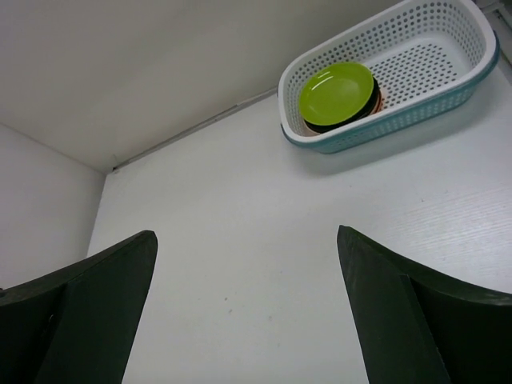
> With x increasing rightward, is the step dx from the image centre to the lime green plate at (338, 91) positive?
yes
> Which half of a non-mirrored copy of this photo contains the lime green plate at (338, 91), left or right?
right
